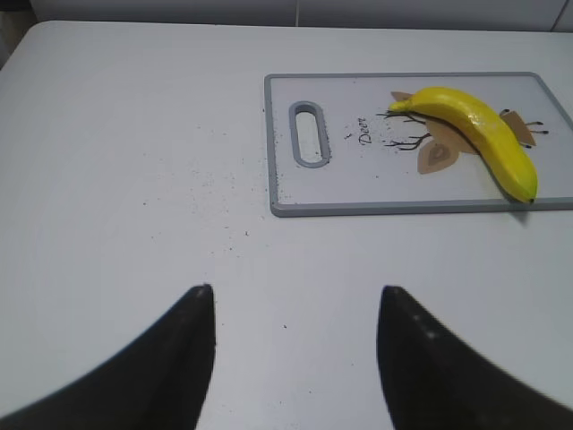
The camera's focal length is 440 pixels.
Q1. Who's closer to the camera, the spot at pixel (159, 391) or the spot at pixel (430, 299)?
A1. spot at pixel (159, 391)

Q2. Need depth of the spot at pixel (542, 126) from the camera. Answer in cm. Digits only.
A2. 52.1

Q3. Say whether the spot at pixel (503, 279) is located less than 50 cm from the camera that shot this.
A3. Yes.

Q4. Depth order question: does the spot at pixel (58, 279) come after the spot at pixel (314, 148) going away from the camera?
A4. No.

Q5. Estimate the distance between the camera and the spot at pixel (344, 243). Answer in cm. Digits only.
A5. 41.2

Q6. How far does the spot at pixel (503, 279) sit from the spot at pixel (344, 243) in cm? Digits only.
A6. 14.4

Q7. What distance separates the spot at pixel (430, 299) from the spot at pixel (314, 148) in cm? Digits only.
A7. 20.2

